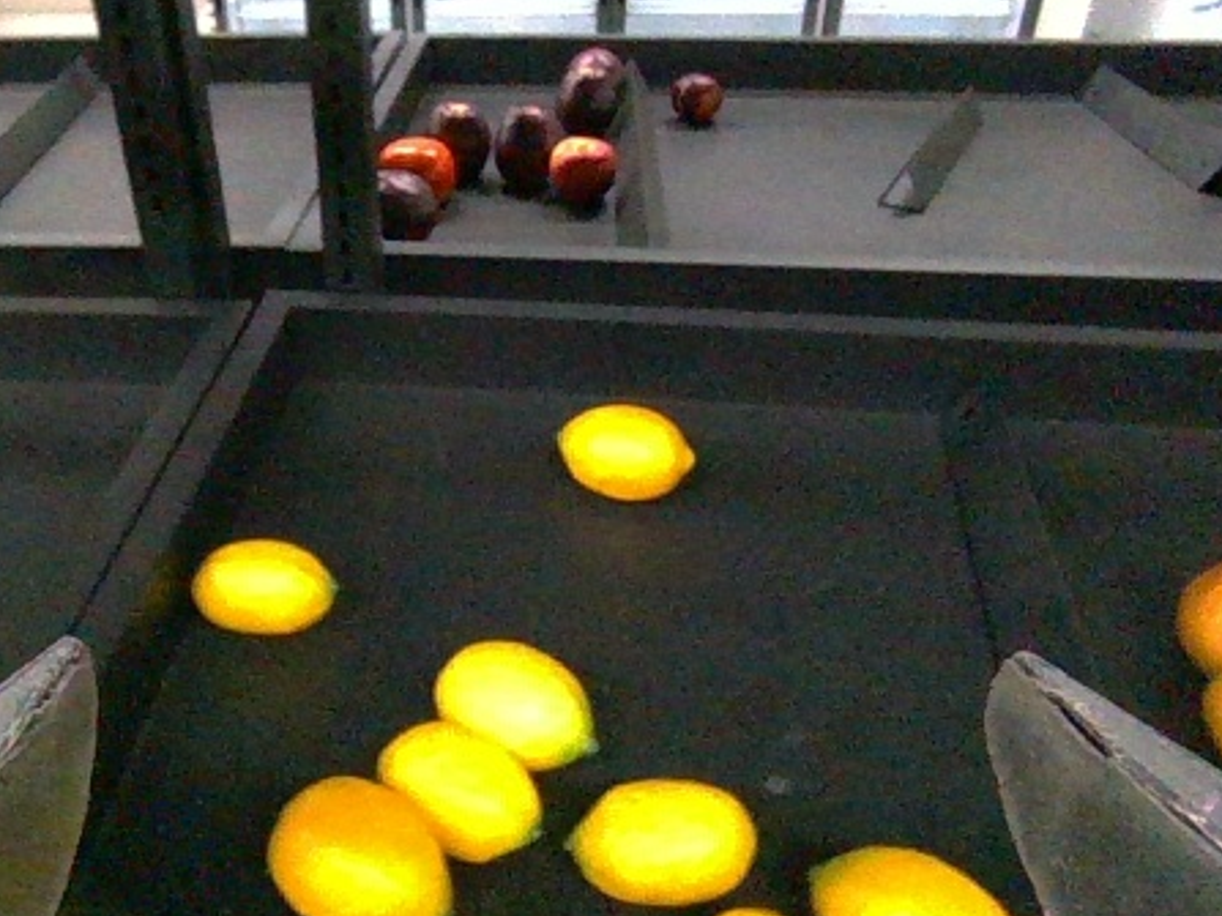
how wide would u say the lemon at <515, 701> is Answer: 5.7 centimeters
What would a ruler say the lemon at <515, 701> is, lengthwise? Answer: 8.9 centimeters
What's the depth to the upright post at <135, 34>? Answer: 80.1 centimeters
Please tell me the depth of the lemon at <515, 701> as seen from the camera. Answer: 57.4 centimeters
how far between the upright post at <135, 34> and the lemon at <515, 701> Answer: 56.2 centimeters
